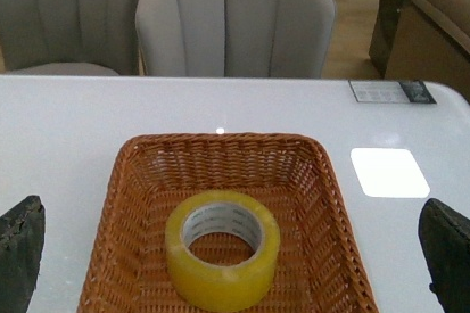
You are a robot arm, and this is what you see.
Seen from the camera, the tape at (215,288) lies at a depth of 404 mm.
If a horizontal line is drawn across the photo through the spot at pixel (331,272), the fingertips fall above it.
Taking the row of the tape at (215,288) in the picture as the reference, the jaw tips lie above it.
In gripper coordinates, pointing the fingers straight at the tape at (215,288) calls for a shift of 10 mm to the right and 271 mm down.
